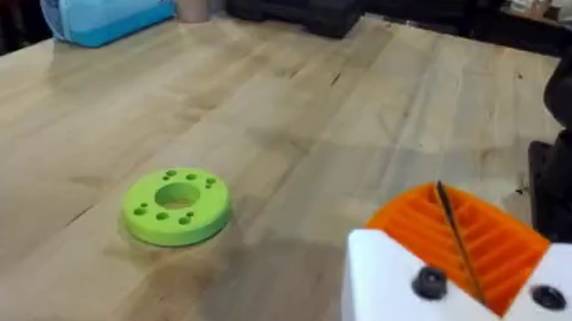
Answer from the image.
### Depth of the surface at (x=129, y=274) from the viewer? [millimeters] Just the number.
363

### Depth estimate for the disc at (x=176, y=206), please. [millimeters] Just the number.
421

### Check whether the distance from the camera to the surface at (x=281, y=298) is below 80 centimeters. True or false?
true

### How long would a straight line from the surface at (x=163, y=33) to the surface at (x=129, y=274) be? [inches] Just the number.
20.9

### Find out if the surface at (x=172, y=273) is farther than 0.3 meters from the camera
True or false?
true

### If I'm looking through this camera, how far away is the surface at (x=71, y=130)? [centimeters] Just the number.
52.5

